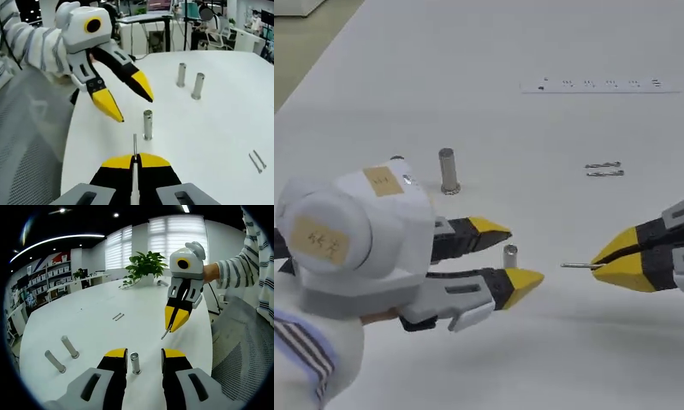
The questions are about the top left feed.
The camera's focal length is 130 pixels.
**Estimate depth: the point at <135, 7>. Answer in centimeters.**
399.1 centimeters

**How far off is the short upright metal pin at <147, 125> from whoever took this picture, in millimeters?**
194 millimeters

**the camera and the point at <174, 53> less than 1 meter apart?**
yes

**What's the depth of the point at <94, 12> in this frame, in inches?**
5.3 inches

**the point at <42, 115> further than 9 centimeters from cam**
yes

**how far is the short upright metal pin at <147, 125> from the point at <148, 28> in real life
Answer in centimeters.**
198.7 centimeters

